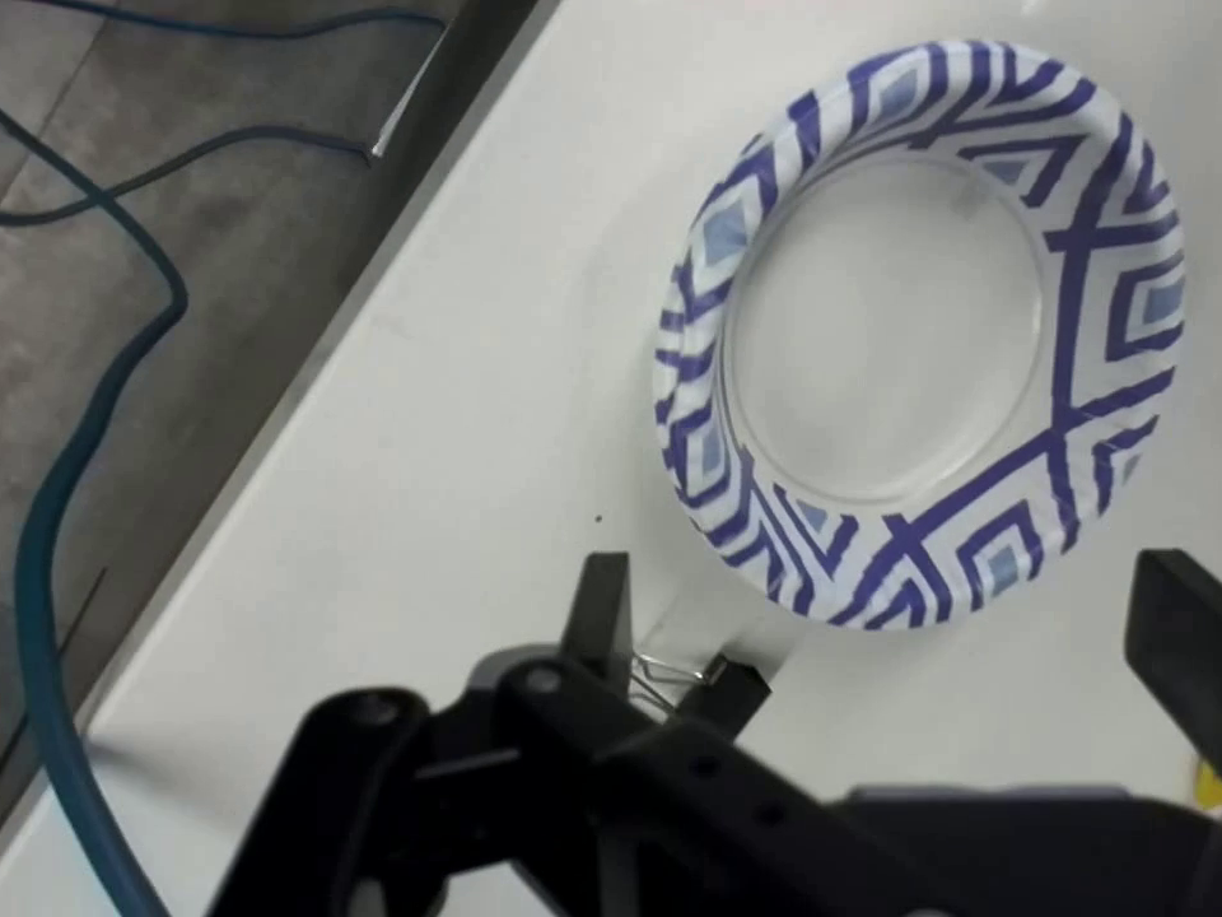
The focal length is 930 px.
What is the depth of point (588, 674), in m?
0.117
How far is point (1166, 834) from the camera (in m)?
0.090
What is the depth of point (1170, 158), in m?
0.295
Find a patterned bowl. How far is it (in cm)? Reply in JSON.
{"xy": [899, 562], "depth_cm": 26.7}
